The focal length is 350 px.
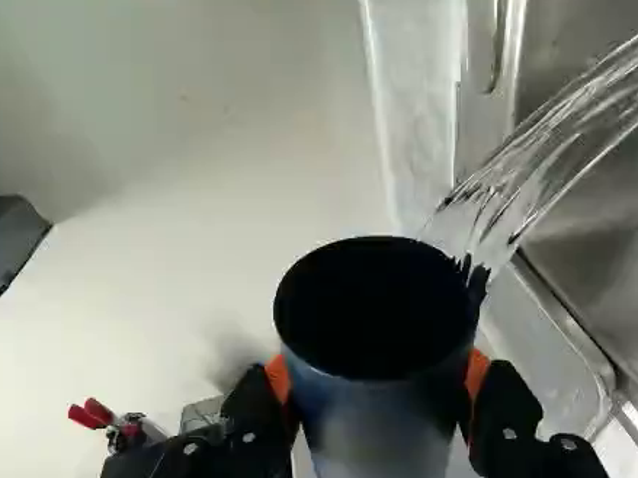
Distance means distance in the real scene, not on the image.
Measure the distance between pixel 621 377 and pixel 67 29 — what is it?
579mm

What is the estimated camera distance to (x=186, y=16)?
0.392 m

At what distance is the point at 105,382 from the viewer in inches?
26.94

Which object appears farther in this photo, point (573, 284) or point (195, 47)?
point (195, 47)

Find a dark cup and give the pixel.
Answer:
[381, 470]

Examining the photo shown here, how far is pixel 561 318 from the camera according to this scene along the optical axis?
0.836ft

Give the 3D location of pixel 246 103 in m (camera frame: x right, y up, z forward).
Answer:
(-0.079, 0.151, 0.440)

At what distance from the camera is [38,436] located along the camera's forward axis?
74.7 centimetres

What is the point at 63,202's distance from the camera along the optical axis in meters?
0.484

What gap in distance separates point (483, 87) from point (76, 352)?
71.5 cm

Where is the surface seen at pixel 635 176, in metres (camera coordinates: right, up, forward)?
(0.325, 0.067, 0.321)

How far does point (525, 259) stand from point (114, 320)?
60.7 centimetres

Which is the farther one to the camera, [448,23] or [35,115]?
[35,115]

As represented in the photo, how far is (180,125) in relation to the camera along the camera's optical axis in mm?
448

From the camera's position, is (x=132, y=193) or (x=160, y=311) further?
(x=160, y=311)

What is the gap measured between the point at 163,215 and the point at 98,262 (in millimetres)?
122

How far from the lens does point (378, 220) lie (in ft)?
1.801

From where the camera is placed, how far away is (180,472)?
0.110m
